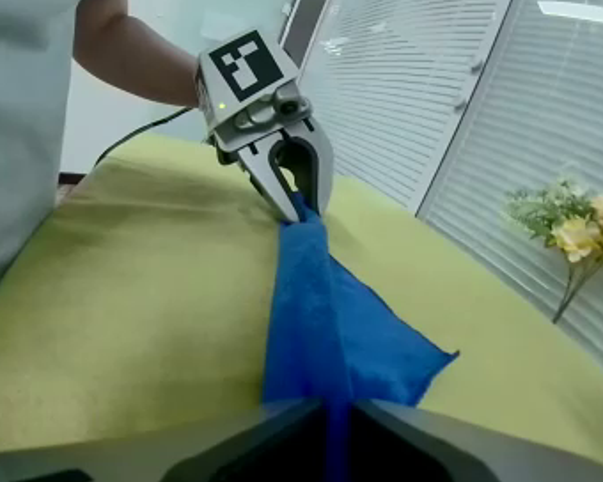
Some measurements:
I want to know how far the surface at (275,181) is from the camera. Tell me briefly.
About 27.4 centimeters.
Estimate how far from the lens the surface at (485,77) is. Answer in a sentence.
The depth is 45.3 centimeters.
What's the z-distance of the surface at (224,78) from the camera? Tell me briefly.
Approximately 22.0 centimeters.
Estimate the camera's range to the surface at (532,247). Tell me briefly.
Roughly 35.9 centimeters.
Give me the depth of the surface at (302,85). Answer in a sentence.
Its depth is about 133.4 centimeters.
